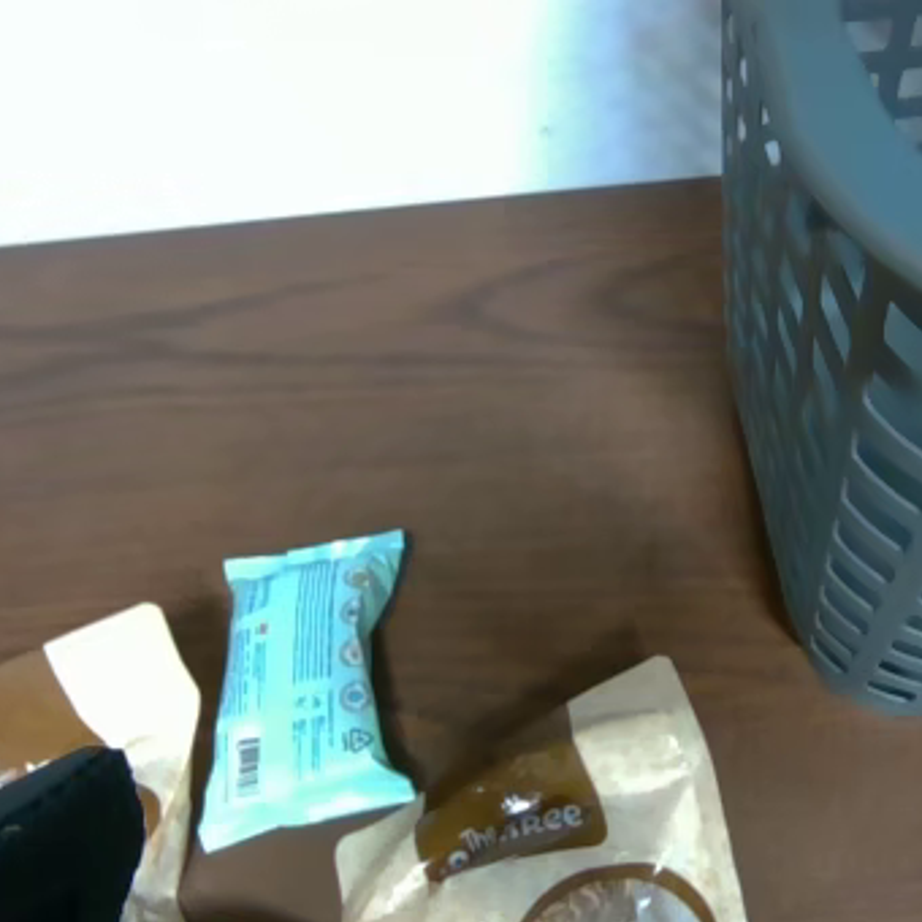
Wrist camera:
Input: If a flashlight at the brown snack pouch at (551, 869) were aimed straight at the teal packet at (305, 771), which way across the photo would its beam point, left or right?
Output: left
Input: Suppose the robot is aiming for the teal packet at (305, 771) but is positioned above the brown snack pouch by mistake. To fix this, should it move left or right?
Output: left
